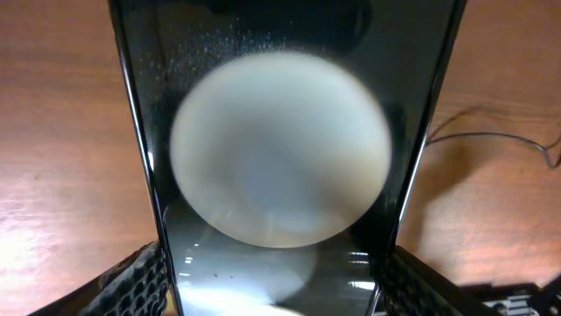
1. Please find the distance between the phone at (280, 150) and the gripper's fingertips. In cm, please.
Approximately 4.2cm
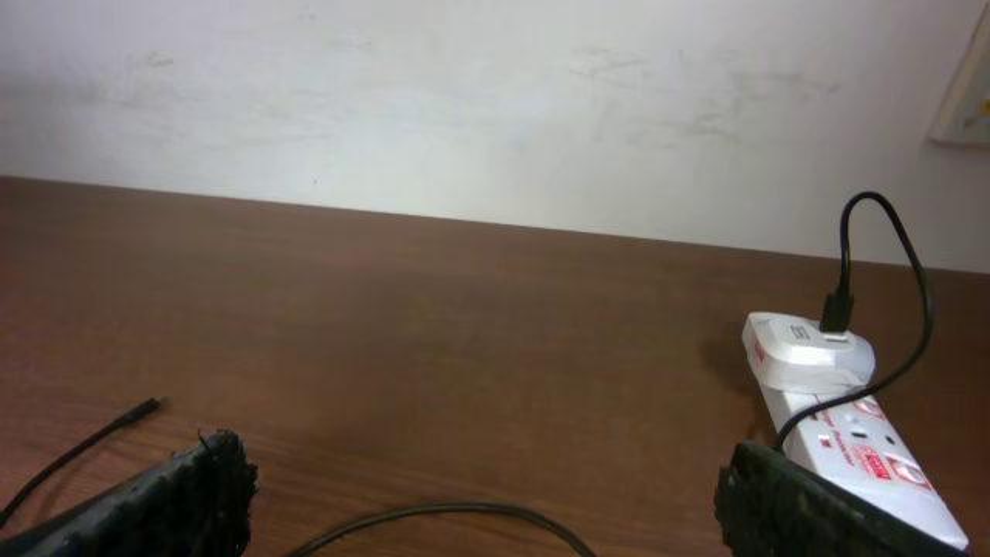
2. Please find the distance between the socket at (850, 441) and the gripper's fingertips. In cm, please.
Approximately 30.3cm
